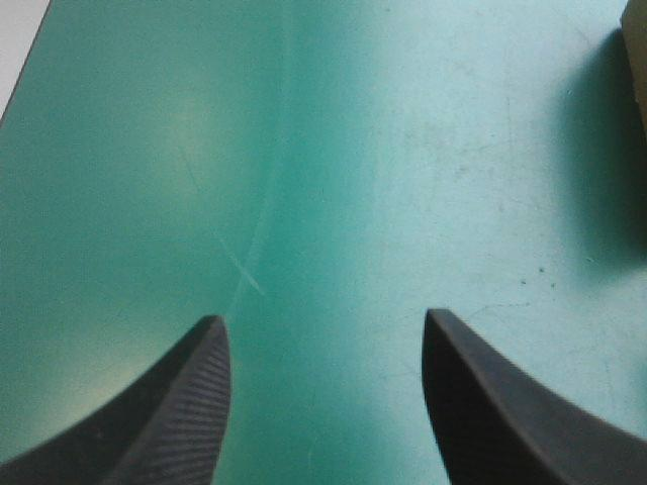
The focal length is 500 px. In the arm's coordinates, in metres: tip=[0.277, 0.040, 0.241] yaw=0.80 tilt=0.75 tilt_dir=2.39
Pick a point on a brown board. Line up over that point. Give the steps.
Brown board: at (637, 62)
Spot straight below the gripper: (331, 391)
Offset right in the picture ≈ 0.208 m
Offset up in the picture ≈ 0.201 m
Picture right, in the arm's axes = (cos(yaw), sin(yaw)) = (cos(0.80), sin(0.80)) = (0.697, 0.717)
Picture up, in the arm's axes = (-sin(yaw), cos(yaw)) = (-0.717, 0.697)
Move = offset right · picture right + offset up · picture up = 0.208 · (0.697, 0.717) + 0.201 · (-0.717, 0.697) = (0.001, 0.289) m
Goal = tip + move = (0.277, 0.040) + (0.001, 0.289) = (0.278, 0.329) m
Length of the move = √(0.001² + 0.289²) = 0.289 m
Already lined up (within 0.02 m)? 0.289 ≥ 0.02, so no
